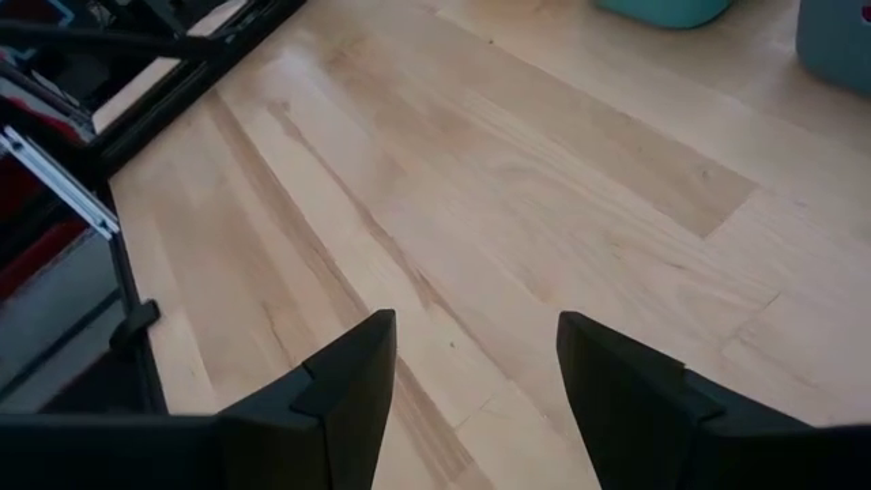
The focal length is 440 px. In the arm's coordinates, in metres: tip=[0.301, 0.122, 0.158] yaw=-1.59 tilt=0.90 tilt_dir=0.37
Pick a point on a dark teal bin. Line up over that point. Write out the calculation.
Dark teal bin: pixel (833, 38)
Spot straight below the gripper: (586, 401)
Error right in the image ~ 0.162 m
Error up in the image ~ 0.182 m
Image right, in the arm's axes = (cos(yaw), sin(yaw)) = (cos(-1.59), sin(-1.59)) = (-0.019, -1.000)
Image up, in the arm's axes = (-sin(yaw), cos(yaw)) = (1.000, -0.019)
Move = error right * image right + error up * image up = 0.162 * (-0.019, -1.000) + 0.182 * (1.000, -0.019) = (0.179, -0.165) m
Goal = tip + move = (0.301, 0.122) + (0.179, -0.165) = (0.480, -0.043) m
Length of the move = sqrt(0.179**2 + (-0.165)**2) = 0.243 m
Lined up before the move (within 0.02 m)? 0.243 >= 0.02, so no
